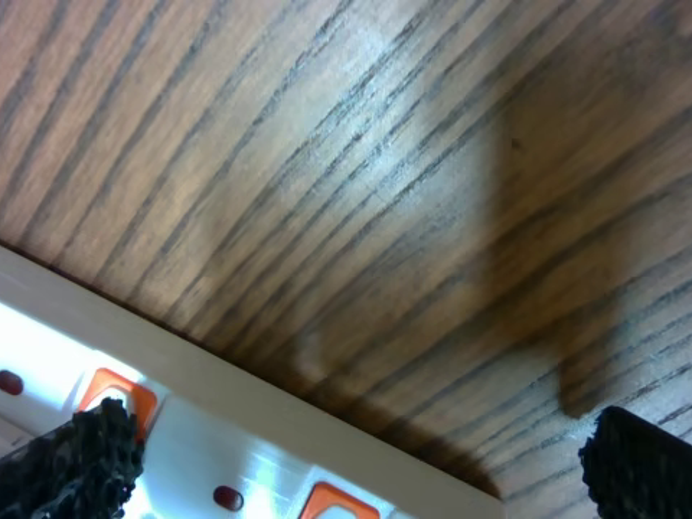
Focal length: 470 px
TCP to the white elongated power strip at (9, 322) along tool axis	1.4 cm
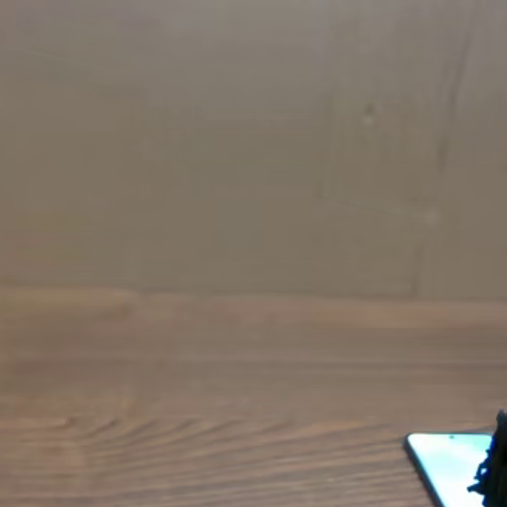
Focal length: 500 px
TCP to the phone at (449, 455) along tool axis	20.9 cm
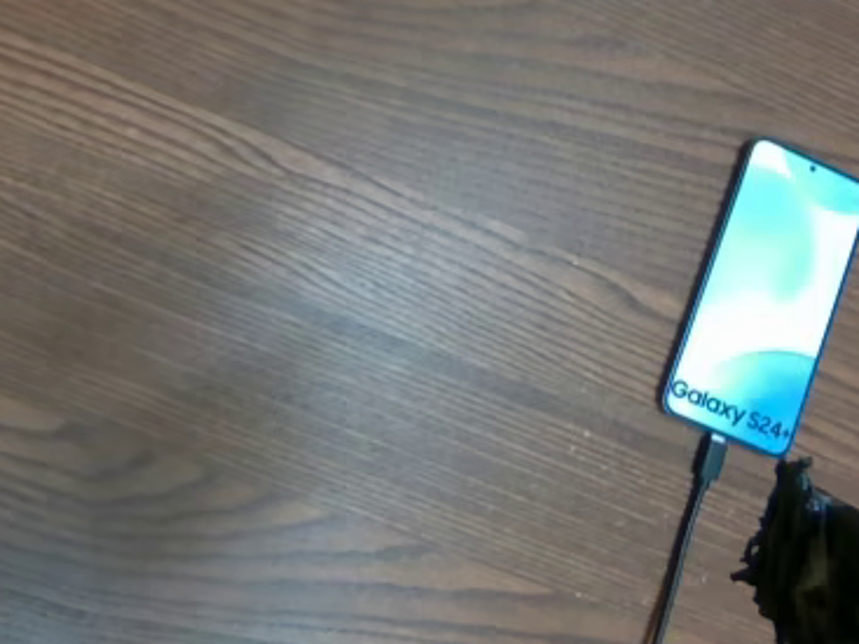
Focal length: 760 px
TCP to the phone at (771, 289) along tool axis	28.1 cm
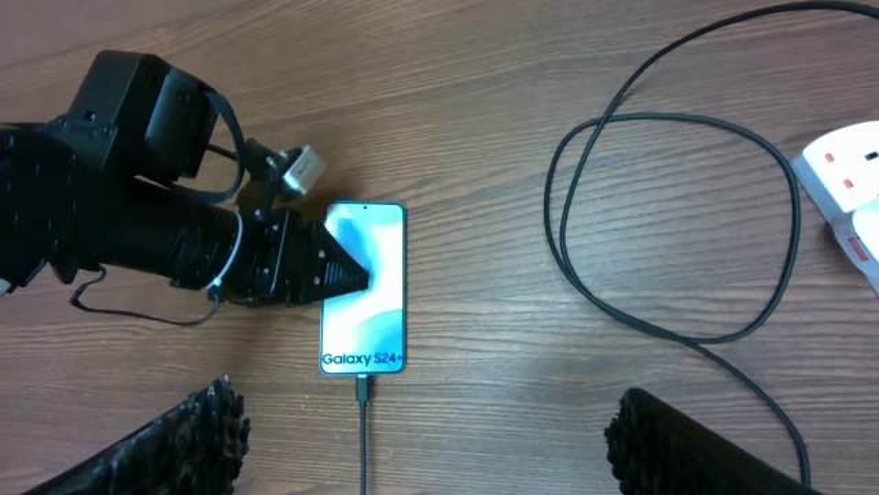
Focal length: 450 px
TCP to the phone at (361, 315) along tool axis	28.0 cm
